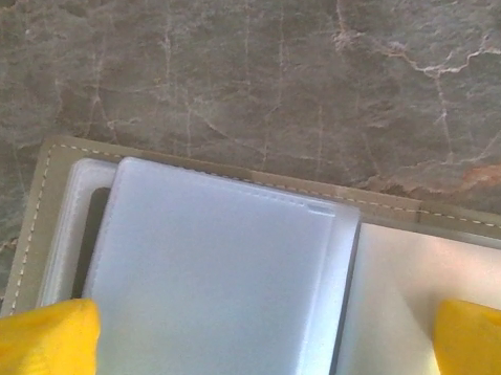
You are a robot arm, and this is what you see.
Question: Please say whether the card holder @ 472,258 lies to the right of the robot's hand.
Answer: Yep

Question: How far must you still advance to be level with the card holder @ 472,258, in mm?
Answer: 10

